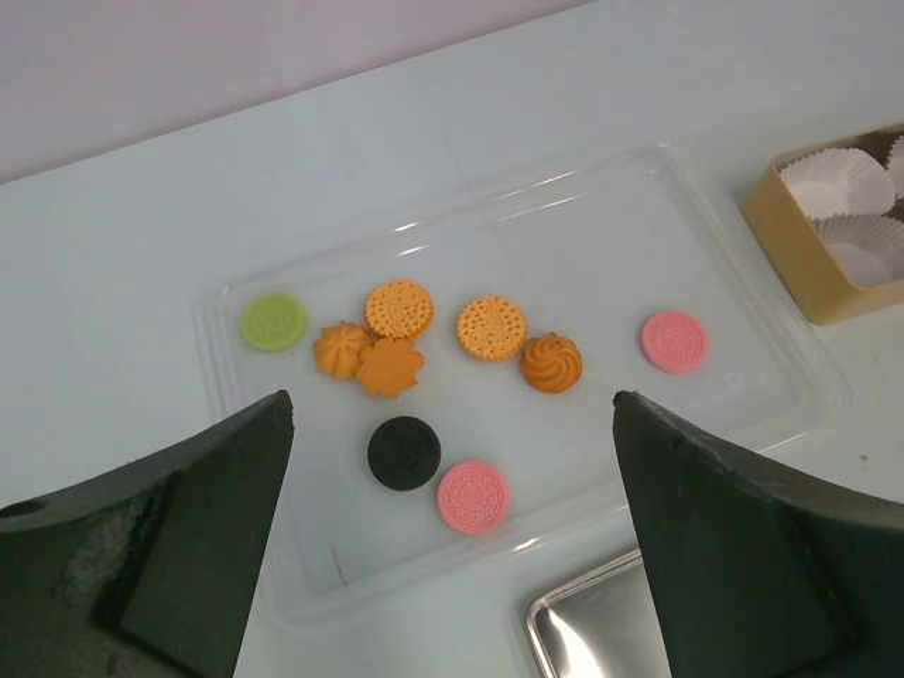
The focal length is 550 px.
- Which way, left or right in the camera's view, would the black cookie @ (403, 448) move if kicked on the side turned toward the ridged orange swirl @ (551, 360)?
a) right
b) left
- b
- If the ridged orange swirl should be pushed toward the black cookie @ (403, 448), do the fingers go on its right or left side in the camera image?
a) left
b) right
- b
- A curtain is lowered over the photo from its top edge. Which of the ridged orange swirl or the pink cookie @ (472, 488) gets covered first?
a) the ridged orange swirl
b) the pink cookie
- a
